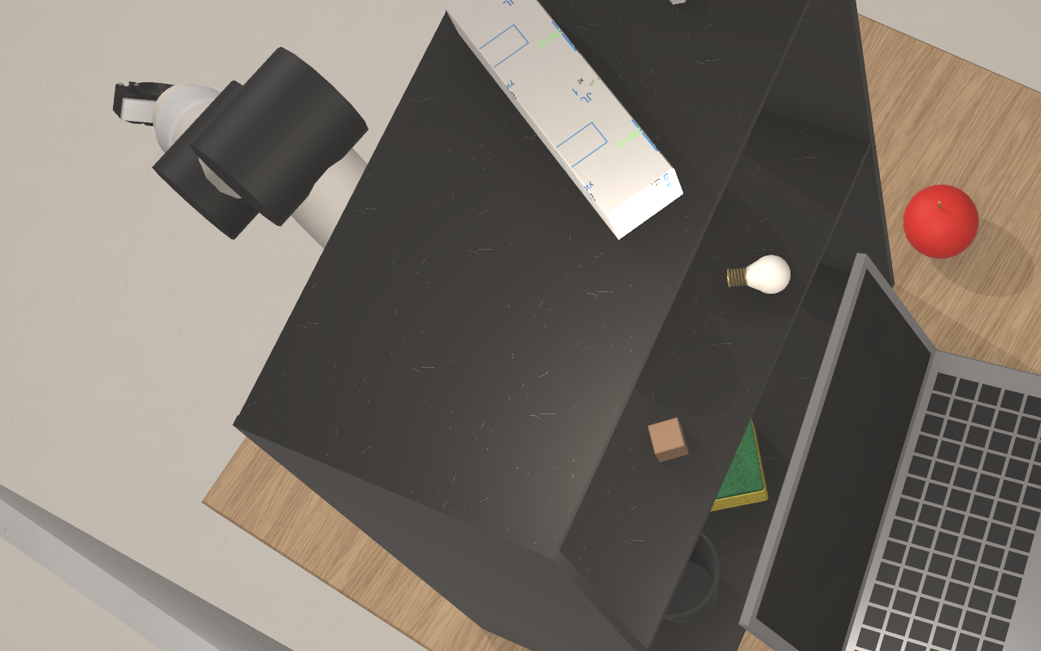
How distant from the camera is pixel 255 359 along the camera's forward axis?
2.75 m

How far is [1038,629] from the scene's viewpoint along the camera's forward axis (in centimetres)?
146.8

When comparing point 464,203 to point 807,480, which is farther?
point 807,480

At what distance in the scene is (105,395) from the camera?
2.79m

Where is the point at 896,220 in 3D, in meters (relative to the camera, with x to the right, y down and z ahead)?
(0.334, -0.093, 1.634)

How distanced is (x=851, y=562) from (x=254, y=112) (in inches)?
23.32

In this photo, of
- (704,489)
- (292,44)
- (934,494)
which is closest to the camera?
(704,489)

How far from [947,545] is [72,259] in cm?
176.5

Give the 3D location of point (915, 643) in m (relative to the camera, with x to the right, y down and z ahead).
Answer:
(0.319, 0.256, 1.487)

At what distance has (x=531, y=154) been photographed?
42.94 inches

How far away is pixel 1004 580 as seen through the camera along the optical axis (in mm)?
1487

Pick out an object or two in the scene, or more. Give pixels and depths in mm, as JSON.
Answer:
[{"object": "box", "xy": [569, 109], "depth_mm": 1056}, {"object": "laptop", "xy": [905, 497], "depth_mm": 1531}]

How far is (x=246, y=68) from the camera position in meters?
2.95

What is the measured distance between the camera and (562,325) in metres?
1.05

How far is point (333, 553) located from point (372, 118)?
132.1 centimetres

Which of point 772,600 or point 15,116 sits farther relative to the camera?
point 15,116

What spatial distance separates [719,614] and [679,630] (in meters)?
0.04

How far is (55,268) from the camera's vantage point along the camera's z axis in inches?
114.08
